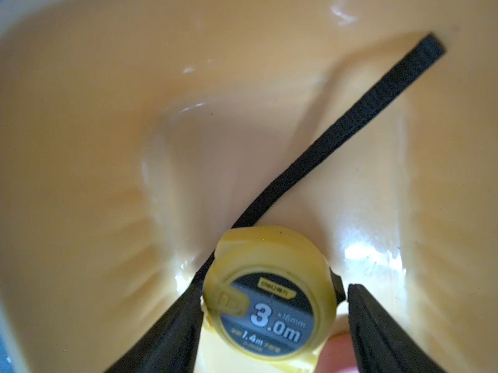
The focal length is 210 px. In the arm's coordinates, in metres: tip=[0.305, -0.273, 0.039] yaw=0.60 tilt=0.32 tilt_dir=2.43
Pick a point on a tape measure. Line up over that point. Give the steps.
Tape measure: pixel (271, 300)
Going straight down, the gripper lands at: (272, 298)
Offset right in the picture ~ 0.000 m
Offset up in the picture ~ 0.004 m
Picture right, in the arm's axes = (cos(yaw), sin(yaw)) = (cos(0.60), sin(0.60)) = (0.825, 0.565)
Picture up, in the arm's axes = (-sin(yaw), cos(yaw)) = (-0.565, 0.825)
Move = offset right * picture right + offset up * picture up = 0.000 * (0.825, 0.565) + 0.004 * (-0.565, 0.825) = (-0.002, 0.003) m
Target = tip + move = (0.305, -0.273) + (-0.002, 0.003) = (0.303, -0.270) m
Length of the move = sqrt((-0.002)**2 + 0.003**2) = 0.004 m
Lined up before the move (within 0.02 m)? 0.004 < 0.02, so yes
